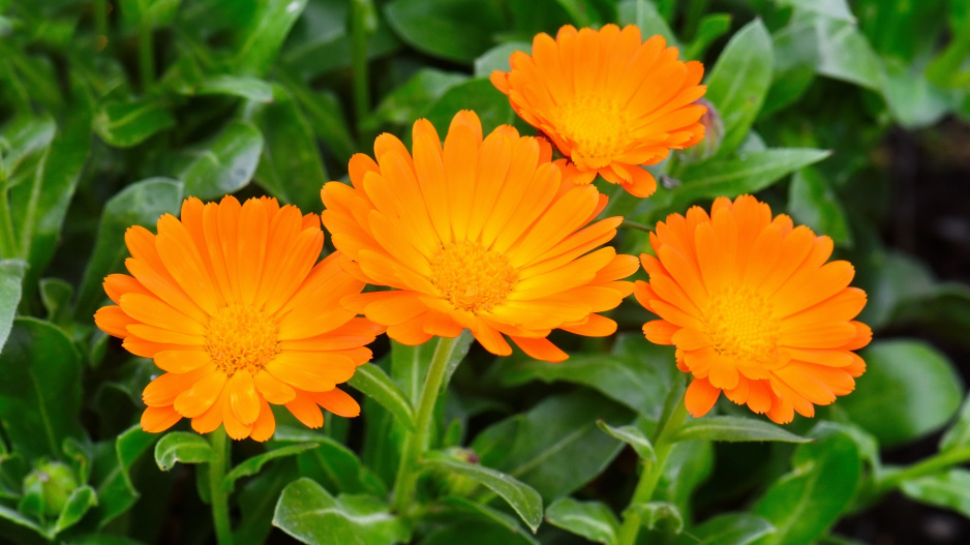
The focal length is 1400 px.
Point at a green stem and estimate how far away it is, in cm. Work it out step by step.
Location: (422, 426)
Endpoints: (397, 511), (447, 337)
Apparent span = sqrt((447 - 397)^2 + (511 - 337)^2) = 181 px
Real span ≈ 3.8 cm
Distance = focal length * real span / apparent span = 1400 * 3.8 / 181 = 29.4 cm
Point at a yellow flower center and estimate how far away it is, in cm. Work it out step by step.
Location: (472, 276)
Endpoints: (431, 261), (510, 290)
Apparent span = sqrt((510 - 431)^2 + (290 - 261)^2) = 84 px
Real span ≈ 1.6 cm
Distance = focal length * real span / apparent span = 1400 * 1.6 / 84 = 26.7 cm
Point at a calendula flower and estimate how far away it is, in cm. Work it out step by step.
Location: (476, 239)
Endpoints: (324, 189), (628, 292)
Apparent span = sqrt((628 - 324)^2 + (292 - 189)^2) = 321 px
Real span ≈ 6.2 cm
Distance = focal length * real span / apparent span = 1400 * 6.2 / 321 = 27.0 cm
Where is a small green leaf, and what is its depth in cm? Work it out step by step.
Location: (115, 228)
Endpoints: (78, 313), (161, 178)
Apparent span = sqrt((161 - 78)^2 + (313 - 178)^2) = 158 px
Real span ≈ 3.8 cm
Distance = focal length * real span / apparent span = 1400 * 3.8 / 158 = 33.7 cm
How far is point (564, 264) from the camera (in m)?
0.269
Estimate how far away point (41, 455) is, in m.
0.330
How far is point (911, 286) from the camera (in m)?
0.471
